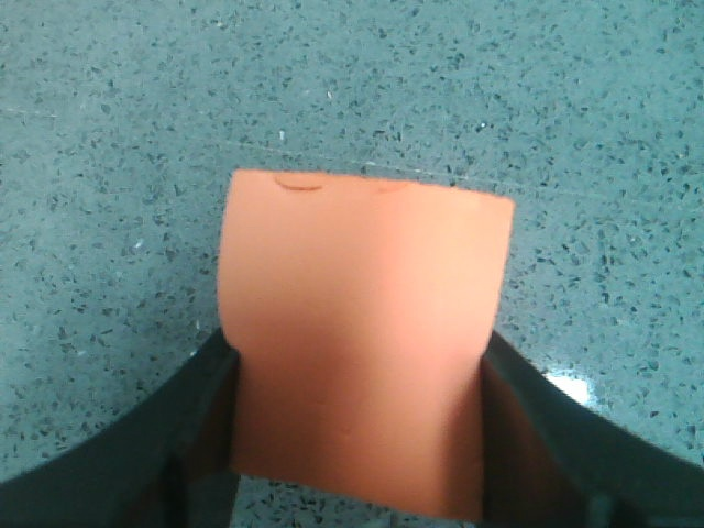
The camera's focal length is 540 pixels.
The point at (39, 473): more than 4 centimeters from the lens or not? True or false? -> True.
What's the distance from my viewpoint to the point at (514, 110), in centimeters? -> Approximately 17.9 centimeters.
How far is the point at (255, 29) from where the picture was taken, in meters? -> Approximately 0.197 meters.
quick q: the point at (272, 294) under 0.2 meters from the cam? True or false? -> True.
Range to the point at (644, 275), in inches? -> Approximately 6.3 inches.
